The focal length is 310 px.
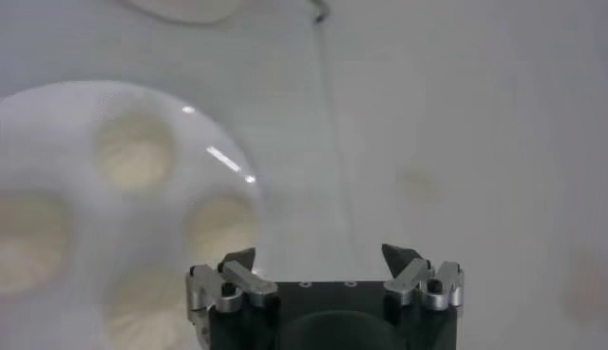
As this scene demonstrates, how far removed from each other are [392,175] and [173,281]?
1.188ft

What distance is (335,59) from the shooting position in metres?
0.611

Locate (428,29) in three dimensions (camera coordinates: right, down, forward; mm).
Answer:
(189, -235, 481)

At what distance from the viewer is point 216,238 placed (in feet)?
1.277

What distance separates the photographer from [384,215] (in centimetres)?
53.5

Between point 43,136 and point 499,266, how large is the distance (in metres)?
0.541

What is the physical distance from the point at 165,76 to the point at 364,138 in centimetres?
33.4

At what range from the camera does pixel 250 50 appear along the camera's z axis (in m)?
0.500

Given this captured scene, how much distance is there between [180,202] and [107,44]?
0.654ft

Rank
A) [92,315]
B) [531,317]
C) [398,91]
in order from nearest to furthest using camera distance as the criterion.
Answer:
[92,315] < [531,317] < [398,91]

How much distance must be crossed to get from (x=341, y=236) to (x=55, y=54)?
0.454 m

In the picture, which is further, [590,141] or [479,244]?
[479,244]

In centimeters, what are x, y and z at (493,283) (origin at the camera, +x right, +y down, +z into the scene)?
(25.2, 13.8, 41.7)

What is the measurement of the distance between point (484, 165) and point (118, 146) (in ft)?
1.494

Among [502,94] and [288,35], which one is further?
[288,35]

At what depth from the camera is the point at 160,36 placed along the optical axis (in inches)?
15.87

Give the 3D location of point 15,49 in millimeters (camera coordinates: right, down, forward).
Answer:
(-281, -126, 300)

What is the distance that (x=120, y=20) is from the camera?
0.373 meters

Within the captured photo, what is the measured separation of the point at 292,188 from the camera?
496 mm

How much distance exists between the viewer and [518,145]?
398 mm

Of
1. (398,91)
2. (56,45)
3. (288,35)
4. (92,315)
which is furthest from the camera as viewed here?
(288,35)

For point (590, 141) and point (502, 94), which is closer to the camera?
point (590, 141)

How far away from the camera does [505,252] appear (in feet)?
1.336
